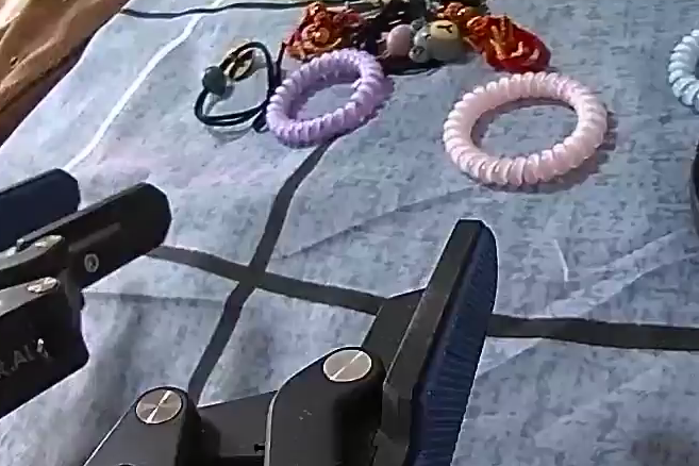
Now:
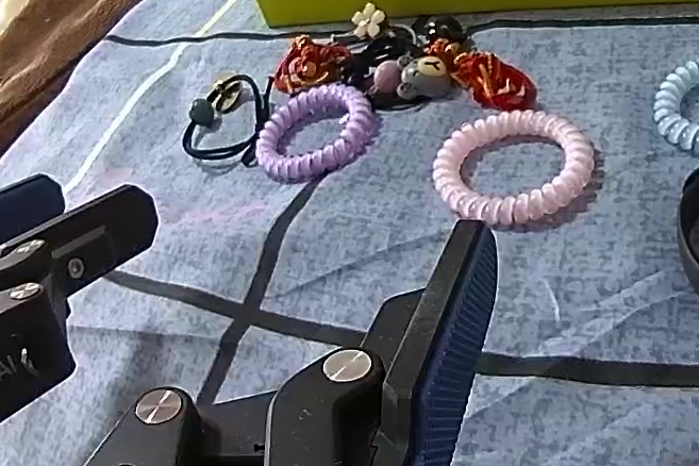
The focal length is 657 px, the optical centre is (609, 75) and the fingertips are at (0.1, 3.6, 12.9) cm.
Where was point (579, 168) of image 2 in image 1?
[592, 129]
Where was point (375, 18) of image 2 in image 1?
out of view
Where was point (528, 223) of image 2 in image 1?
[538, 184]
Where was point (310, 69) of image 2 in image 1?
[323, 35]
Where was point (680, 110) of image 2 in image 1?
[695, 71]
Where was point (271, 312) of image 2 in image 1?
[277, 274]
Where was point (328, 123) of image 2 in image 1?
[339, 88]
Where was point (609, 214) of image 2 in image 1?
[621, 174]
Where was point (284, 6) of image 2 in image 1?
out of view
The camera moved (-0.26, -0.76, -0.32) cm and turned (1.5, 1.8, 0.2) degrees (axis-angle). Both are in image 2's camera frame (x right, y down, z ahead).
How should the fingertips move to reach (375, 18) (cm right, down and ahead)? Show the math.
Same point in image 1: out of view, so can't triangulate
Estimated depth ≈ 29.2 cm
Right of the camera ≈ -10.9 cm
Down from the camera ≈ -2.7 cm
From the fingertips = (right, down, depth) - fingertips = (-10.9, -2.7, 29.2) - (0.1, 3.6, 12.9) = (-11.0, -6.3, 16.3) cm
Is that point where the fingertips would close? no
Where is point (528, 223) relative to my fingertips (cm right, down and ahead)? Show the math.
Same point in image 1: (538, 184)
Lens distortion: too large to triangulate
Estimated depth ≈ 20.2 cm
Right of the camera ≈ -2.6 cm
Down from the camera ≈ 4.7 cm
From the fingertips = (right, down, depth) - fingertips = (-2.6, 4.7, 20.2) - (0.1, 3.6, 12.9) = (-2.7, 1.1, 7.3) cm
Is that point where the fingertips would close? no
